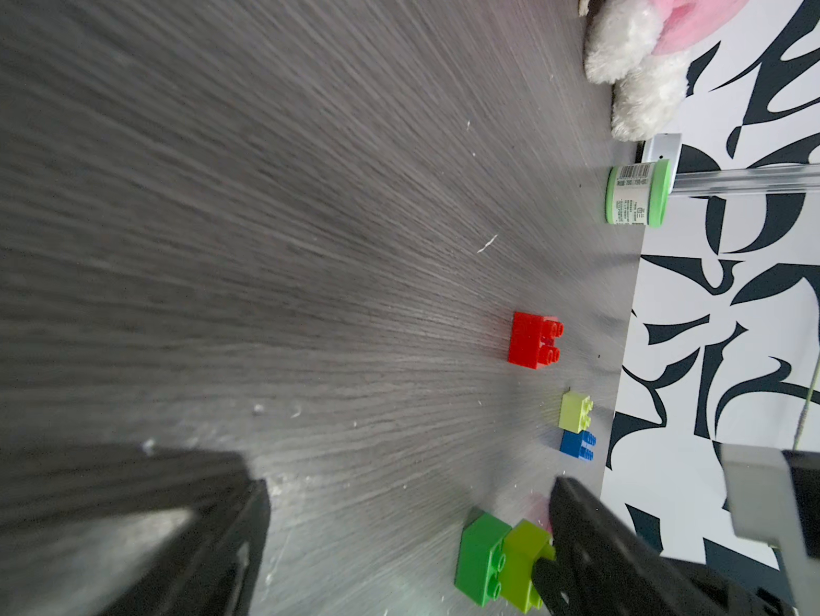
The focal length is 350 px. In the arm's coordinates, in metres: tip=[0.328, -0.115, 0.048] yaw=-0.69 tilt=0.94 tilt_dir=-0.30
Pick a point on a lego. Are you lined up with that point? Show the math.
Lego: at (535, 354)
Spot straight below the gripper: (324, 455)
Gap right in the picture ≈ 0.149 m
Gap up in the picture ≈ 0.000 m
Picture right, in the arm's axes = (cos(yaw), sin(yaw)) = (cos(-0.69), sin(-0.69)) = (0.771, -0.637)
Picture up, in the arm's axes = (-sin(yaw), cos(yaw)) = (0.637, 0.771)
Move = gap right * picture right + gap up * picture up = 0.149 * (0.771, -0.637) + 0.000 * (0.637, 0.771) = (0.115, -0.095) m
Goal = tip + move = (0.328, -0.115) + (0.115, -0.095) = (0.443, -0.210) m
Distance to move = sqrt(0.115^2 + (-0.095)^2) = 0.149 m
Lined up (within 0.02 m)? 0.149 >= 0.02, so no
